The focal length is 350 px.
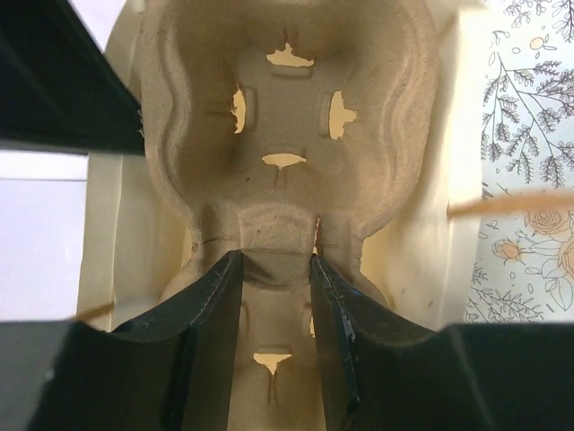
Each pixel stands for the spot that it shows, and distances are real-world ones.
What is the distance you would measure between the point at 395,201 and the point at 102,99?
111mm

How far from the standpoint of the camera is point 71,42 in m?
0.112

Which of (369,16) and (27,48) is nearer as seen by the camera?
(27,48)

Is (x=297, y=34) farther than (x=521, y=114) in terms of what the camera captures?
No

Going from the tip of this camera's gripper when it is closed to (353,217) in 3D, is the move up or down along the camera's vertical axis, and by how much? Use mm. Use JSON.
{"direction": "up", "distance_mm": 18}

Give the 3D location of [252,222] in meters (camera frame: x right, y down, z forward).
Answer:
(-0.011, 0.001, 0.140)

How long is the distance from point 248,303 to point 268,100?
0.092m

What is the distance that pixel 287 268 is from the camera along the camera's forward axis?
14.3 centimetres

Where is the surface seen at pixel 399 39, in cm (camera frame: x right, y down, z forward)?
(4.1, -6.2, 12.0)

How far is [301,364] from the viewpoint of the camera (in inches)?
6.75

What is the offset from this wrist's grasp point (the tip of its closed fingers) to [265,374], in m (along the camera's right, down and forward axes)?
(-0.005, 0.057, 0.020)

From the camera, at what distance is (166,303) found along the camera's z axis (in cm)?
9.0

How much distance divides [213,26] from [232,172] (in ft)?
0.188

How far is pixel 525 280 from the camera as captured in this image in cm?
28.7

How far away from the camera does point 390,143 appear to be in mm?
129

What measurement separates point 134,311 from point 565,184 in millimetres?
314

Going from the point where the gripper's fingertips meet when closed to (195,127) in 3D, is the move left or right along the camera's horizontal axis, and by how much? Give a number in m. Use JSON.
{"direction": "left", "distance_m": 0.031}

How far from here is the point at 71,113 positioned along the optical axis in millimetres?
114

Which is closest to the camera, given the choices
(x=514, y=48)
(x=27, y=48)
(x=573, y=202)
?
(x=27, y=48)

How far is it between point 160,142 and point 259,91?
53 millimetres

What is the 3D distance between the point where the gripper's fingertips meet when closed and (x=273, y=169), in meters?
0.040

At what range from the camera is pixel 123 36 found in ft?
0.427

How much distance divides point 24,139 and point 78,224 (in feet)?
2.181

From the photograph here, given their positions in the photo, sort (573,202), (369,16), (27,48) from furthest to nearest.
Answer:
(573,202) > (369,16) > (27,48)

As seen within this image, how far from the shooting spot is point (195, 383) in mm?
67

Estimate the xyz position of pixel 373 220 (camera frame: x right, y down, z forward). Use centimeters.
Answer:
(3.6, 0.1, 13.5)
